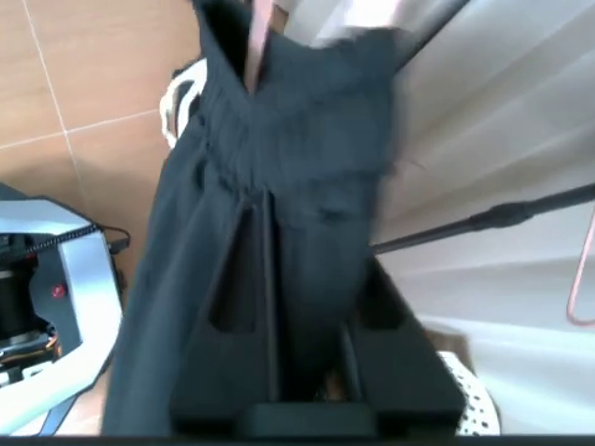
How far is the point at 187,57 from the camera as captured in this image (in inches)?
51.98

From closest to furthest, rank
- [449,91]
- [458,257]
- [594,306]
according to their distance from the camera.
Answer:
1. [594,306]
2. [449,91]
3. [458,257]

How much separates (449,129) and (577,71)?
0.878 feet

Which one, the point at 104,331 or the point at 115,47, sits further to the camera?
the point at 115,47

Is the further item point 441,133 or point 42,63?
point 42,63

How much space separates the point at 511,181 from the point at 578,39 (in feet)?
0.86

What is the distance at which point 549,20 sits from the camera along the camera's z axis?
0.63 m

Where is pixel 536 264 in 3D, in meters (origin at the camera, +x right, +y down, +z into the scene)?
(0.479, 0.084, 0.842)

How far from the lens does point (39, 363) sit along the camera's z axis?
0.89 metres

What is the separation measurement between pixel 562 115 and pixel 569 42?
10.8 centimetres

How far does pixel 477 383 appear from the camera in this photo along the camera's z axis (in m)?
1.06

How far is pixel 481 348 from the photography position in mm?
1014

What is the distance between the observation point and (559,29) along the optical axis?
62.8 centimetres

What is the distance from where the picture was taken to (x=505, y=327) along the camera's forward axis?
871 mm

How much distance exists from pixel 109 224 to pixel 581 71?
112.5 cm

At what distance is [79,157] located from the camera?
1.14m

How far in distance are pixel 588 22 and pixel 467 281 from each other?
1.985 feet

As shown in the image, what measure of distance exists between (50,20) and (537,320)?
5.043ft

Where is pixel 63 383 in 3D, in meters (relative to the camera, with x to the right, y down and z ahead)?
(-0.513, 0.353, 0.823)

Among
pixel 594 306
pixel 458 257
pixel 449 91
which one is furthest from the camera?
pixel 458 257

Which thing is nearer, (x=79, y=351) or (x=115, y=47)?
(x=79, y=351)

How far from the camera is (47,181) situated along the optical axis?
1.09 m

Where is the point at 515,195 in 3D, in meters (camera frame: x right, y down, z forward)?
(0.398, -0.051, 0.768)
